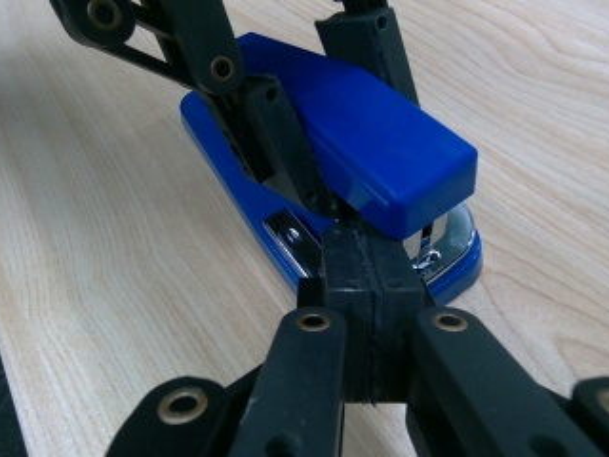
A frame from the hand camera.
The shiny metal plate at (284,233) has a depth from the camera of 127 millimetres.
The camera sees the spot at pixel (396,412) at a depth of 104 millimetres.
The camera sees the spot at pixel (219,153) at a depth of 155 millimetres.
